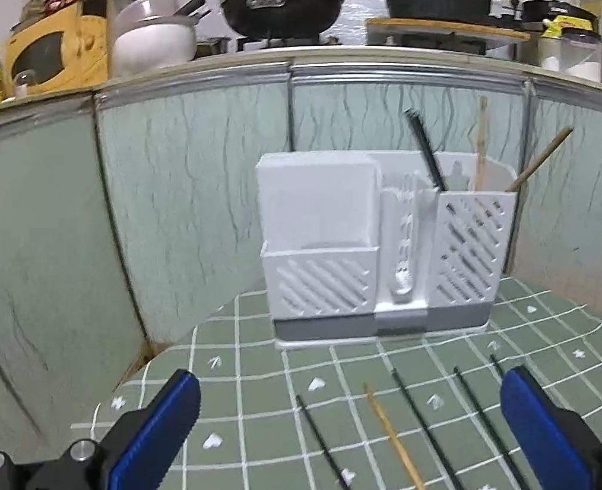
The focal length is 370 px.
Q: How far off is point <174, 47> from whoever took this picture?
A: approximately 64.9 centimetres
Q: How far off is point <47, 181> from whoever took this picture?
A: approximately 58.2 centimetres
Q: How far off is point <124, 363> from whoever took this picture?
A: approximately 83.8 centimetres
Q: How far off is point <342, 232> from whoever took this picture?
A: approximately 33.0 centimetres
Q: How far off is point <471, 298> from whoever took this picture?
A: approximately 34.5 centimetres
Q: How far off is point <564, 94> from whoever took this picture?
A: approximately 52.2 centimetres
